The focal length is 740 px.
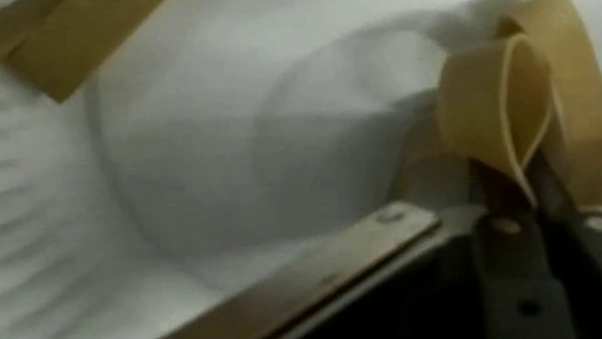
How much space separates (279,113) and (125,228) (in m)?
0.05

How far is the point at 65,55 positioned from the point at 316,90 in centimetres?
5.3

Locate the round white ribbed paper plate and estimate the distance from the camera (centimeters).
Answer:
(225, 160), 18.2 centimeters

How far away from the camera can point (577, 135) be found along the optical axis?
15.8 cm

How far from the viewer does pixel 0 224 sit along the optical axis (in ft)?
0.62

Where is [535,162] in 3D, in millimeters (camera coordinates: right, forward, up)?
(49, 152, 1)

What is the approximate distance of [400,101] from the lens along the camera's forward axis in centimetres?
17.2

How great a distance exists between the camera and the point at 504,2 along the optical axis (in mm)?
156

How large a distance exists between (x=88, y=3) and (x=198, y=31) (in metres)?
0.02

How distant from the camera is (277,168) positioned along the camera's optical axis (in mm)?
183

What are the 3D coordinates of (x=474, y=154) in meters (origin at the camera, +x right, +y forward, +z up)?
(0.034, 0.145, 0.003)

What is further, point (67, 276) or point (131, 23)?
point (67, 276)

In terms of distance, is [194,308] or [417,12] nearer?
[417,12]

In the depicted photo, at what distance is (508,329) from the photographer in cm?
9.2

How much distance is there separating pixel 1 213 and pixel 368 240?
0.10m

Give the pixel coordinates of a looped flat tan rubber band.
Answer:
[483, 103]

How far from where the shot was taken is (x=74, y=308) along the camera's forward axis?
206mm

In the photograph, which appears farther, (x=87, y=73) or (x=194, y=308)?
(x=194, y=308)

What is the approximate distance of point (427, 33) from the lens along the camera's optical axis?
6.33 inches
